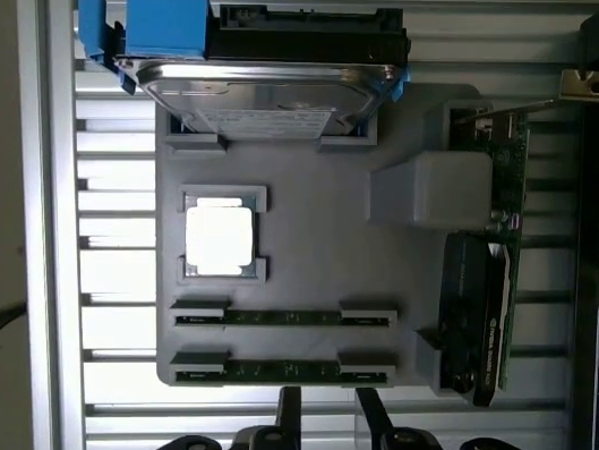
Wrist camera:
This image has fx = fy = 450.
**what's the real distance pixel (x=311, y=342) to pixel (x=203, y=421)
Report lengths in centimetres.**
9.7 centimetres

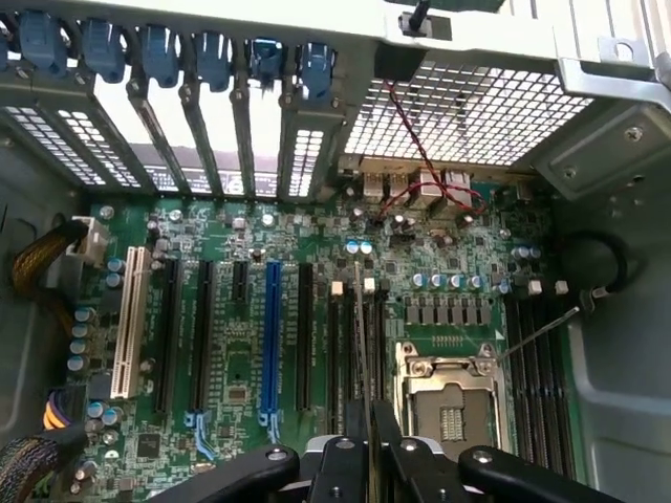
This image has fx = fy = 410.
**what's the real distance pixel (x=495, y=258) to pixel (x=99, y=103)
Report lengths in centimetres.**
25.4 centimetres

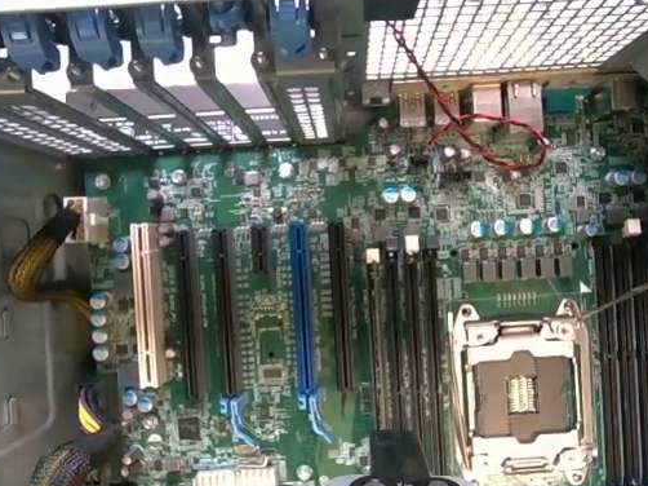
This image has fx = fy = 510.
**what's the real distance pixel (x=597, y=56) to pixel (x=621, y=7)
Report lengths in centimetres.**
4.9 centimetres

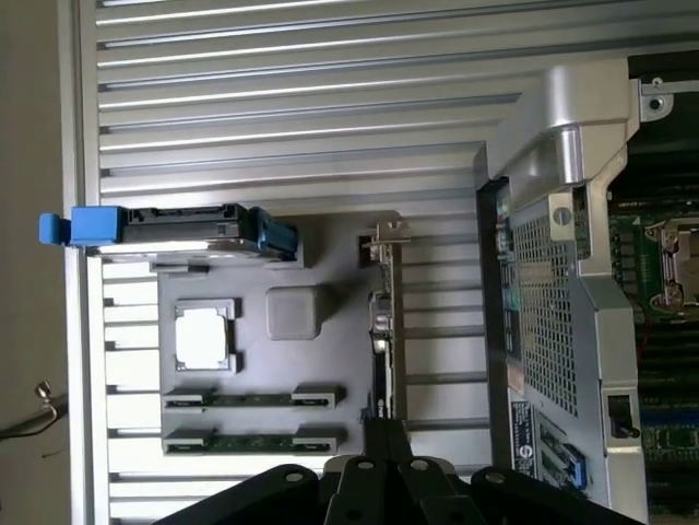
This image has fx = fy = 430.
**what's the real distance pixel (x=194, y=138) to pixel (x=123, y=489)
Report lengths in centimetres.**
32.8 centimetres

